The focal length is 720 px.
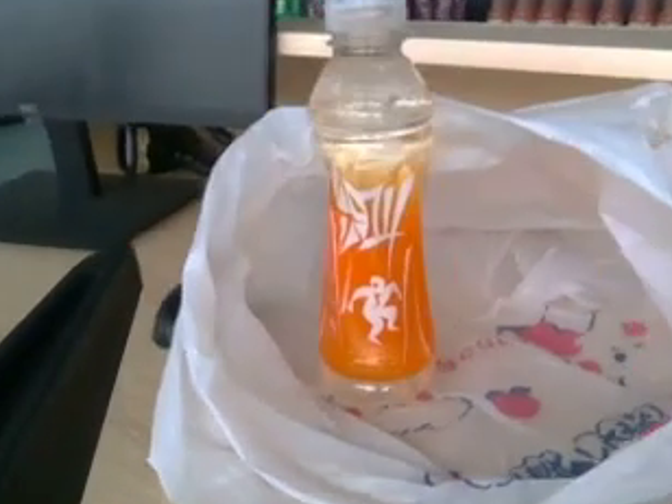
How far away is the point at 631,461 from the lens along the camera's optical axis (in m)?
0.290

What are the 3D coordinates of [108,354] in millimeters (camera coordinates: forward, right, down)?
(107, -33, 15)

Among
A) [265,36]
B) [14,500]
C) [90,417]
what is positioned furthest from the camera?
[265,36]

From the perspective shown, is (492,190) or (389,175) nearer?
(389,175)

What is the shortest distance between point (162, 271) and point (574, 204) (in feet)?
1.129

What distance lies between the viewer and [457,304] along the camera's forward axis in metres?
0.493

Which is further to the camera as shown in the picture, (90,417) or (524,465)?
(524,465)

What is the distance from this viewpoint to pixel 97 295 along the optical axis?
0.105 metres

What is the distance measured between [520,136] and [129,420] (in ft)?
0.923

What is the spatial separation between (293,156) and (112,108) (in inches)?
12.81

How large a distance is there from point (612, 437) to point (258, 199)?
238mm

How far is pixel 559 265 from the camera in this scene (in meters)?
0.516

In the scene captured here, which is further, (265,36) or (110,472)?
(265,36)

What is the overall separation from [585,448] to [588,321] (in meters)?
0.132

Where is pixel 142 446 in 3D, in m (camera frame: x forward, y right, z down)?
(0.398, -0.107, 0.108)

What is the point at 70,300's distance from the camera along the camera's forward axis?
4.14 inches

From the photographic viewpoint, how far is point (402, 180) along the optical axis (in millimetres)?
365

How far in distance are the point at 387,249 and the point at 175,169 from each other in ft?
1.803

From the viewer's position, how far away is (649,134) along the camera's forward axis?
1.257 ft

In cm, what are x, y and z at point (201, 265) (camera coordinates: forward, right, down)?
(37.4, -6.9, 0.7)

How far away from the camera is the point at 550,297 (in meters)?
0.506

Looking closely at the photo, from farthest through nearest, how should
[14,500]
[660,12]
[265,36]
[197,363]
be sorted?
[660,12] → [265,36] → [197,363] → [14,500]

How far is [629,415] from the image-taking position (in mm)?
389
